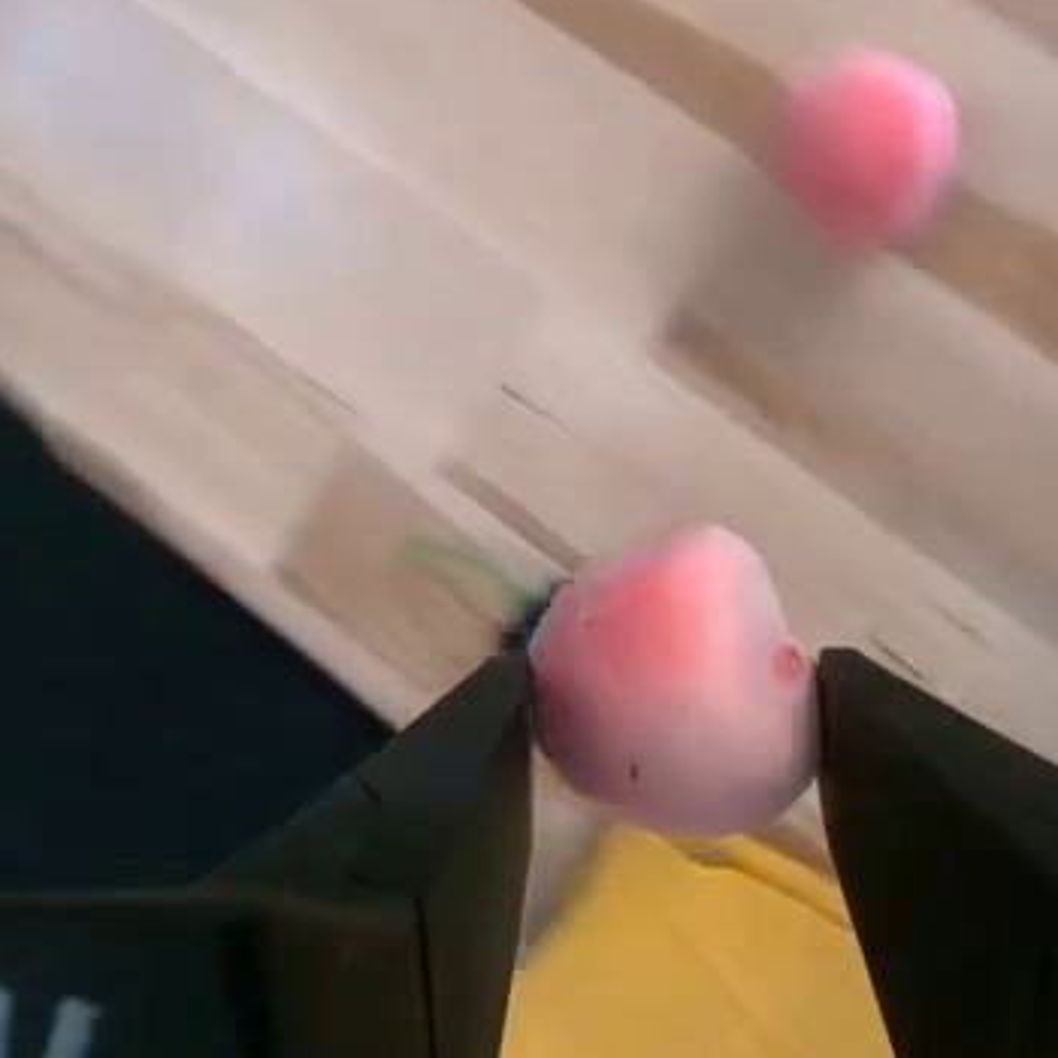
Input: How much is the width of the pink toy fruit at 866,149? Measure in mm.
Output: 30 millimetres
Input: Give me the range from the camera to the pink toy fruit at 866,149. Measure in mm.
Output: 163 millimetres
